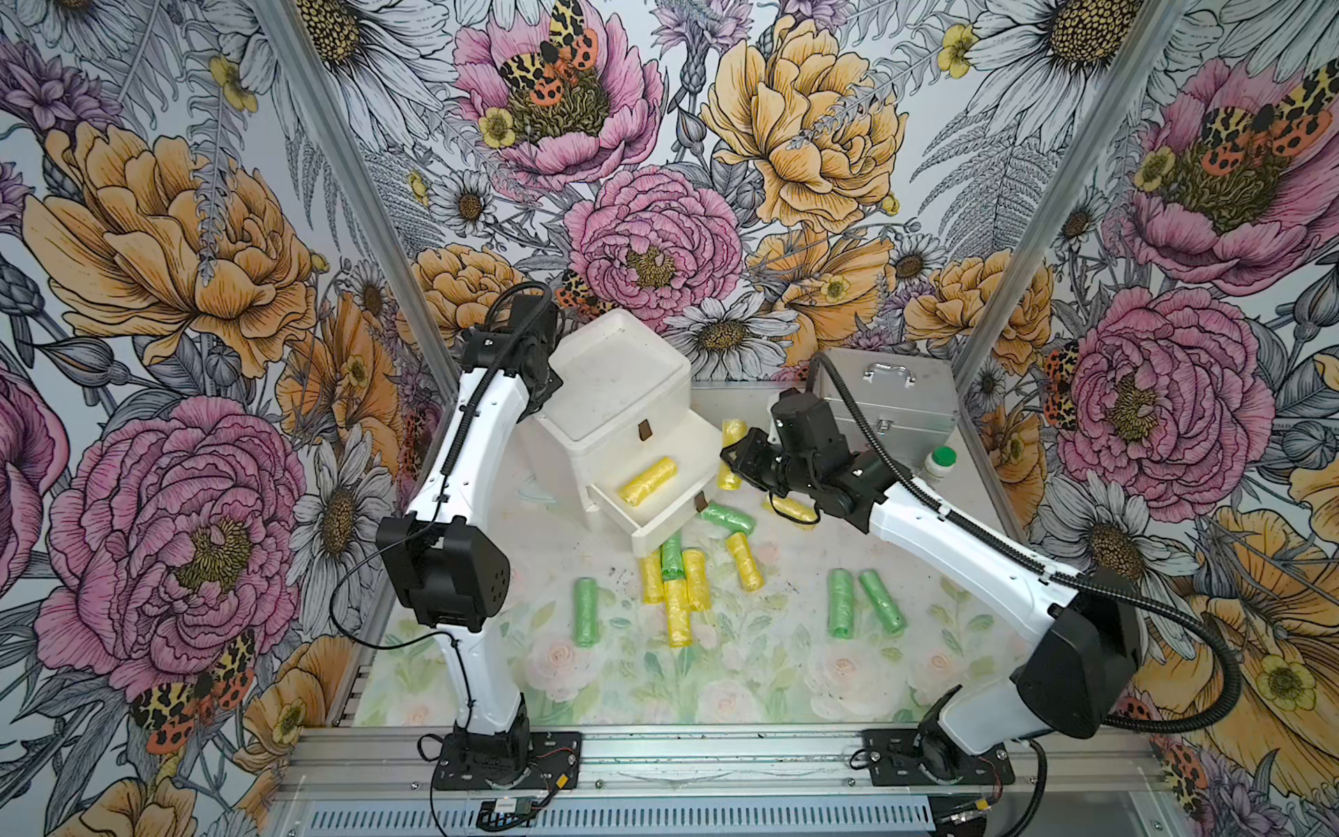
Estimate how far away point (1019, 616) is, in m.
0.459
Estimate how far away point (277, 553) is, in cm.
73.7
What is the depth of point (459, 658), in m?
0.568
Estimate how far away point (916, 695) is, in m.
0.815
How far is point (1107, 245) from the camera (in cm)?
84.1
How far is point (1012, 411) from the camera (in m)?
1.088
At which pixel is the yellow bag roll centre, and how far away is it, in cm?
(697, 566), 92.8 cm
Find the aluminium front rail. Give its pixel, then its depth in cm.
(603, 781), 74.5 cm
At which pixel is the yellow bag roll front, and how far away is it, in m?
(678, 590), 0.897 m
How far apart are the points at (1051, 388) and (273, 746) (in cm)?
135.8
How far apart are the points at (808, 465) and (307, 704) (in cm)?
81.8
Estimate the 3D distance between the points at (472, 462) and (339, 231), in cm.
61.5
